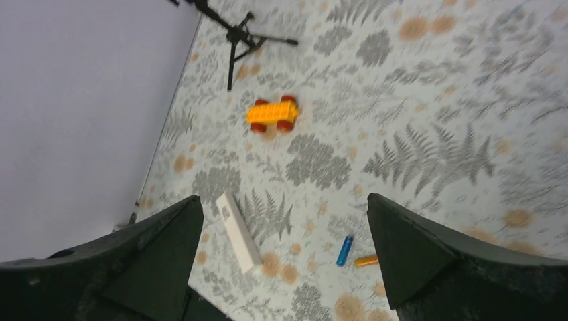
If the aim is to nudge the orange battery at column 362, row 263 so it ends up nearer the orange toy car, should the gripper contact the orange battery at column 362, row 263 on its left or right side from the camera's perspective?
right
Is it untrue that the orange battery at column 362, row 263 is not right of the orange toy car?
yes
